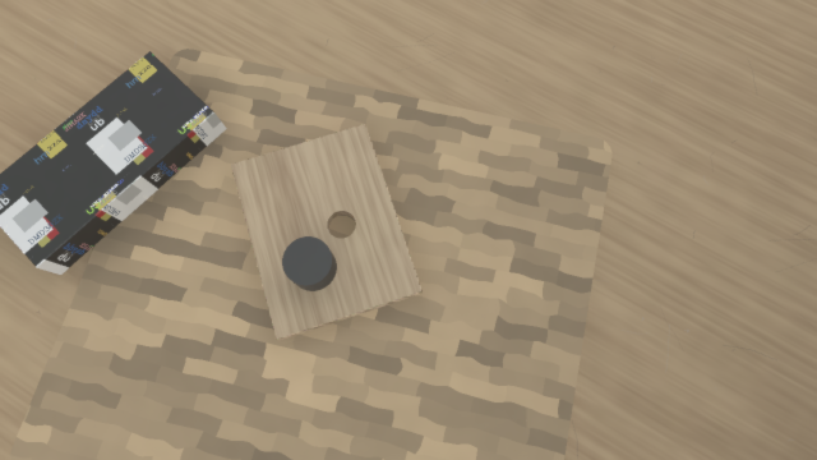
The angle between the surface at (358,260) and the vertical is 90 degrees.
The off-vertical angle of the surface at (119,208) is 0 degrees.
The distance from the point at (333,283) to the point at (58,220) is 206 millimeters.
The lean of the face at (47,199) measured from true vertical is 90 degrees.
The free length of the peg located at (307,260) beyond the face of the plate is 26 millimeters.
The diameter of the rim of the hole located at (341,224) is 22 millimeters.
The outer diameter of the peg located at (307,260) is 35 millimeters.
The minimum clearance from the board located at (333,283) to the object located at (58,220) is 31 millimeters.
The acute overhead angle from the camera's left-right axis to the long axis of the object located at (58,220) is 46 degrees.
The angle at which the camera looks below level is 75 degrees.
